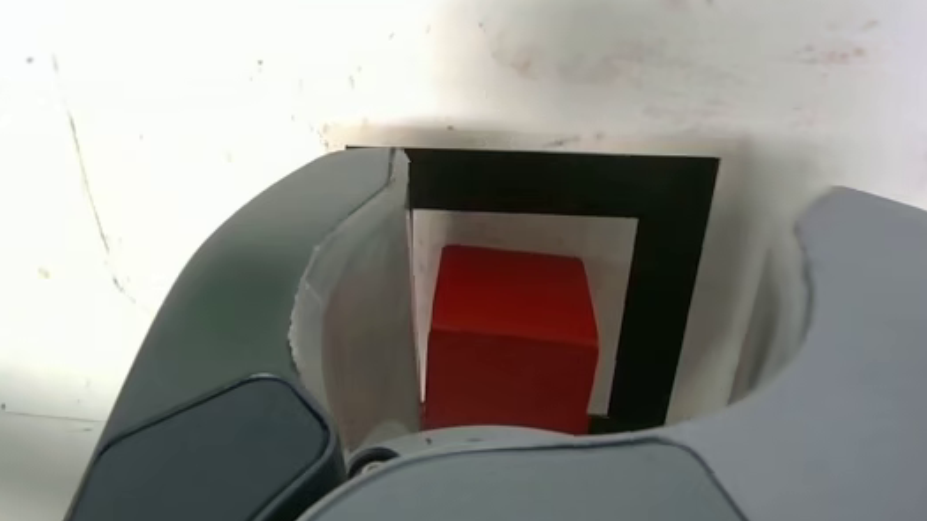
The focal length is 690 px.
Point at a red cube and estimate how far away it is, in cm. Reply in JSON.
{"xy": [512, 341], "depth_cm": 16.2}
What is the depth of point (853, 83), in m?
0.163
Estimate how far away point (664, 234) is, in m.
0.187
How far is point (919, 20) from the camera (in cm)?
15.5
